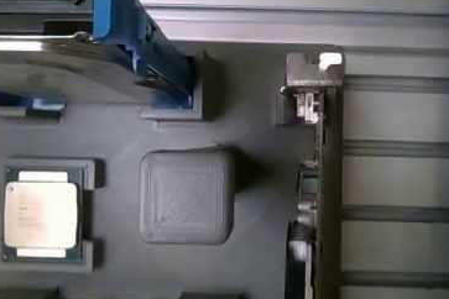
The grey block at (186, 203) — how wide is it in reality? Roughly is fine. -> 3 cm
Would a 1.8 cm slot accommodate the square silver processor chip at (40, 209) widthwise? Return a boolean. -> False
